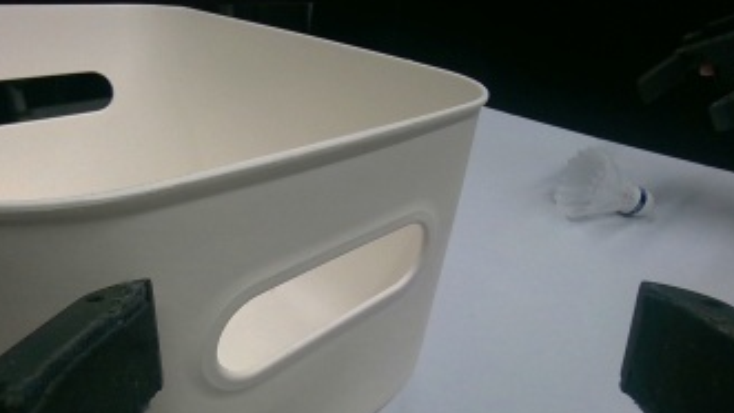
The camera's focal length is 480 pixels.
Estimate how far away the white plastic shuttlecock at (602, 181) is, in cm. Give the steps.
True span ≈ 5.8 cm
Edge pixels: (600, 149), (605, 213)
Span in pixels = √((605 − 600)² + (213 − 149)²) = 64 px
Depth = focal length × true span ÷ span in pixels = 480 × 5.8 ÷ 64 = 43.5 cm
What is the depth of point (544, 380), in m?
0.26
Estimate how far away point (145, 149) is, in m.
0.33
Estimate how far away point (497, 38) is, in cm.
77.9
